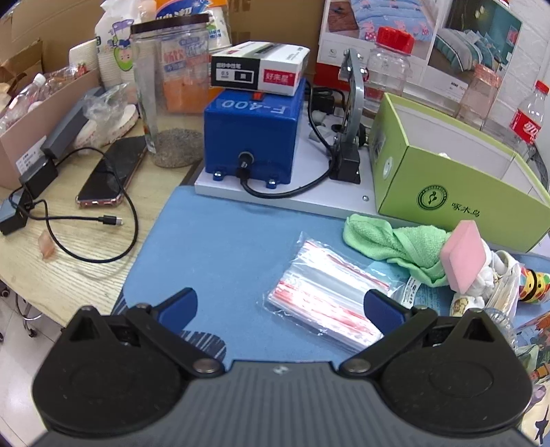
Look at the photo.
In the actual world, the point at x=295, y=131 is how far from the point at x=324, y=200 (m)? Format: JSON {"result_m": 0.080}
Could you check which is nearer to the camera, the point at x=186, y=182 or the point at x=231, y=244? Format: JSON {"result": "point at x=231, y=244"}
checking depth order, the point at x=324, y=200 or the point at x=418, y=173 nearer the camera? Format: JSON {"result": "point at x=418, y=173"}
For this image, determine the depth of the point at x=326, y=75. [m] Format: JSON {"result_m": 0.423}
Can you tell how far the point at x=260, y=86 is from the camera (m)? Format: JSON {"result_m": 0.252}
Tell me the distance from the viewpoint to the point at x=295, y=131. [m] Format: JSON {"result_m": 0.237}
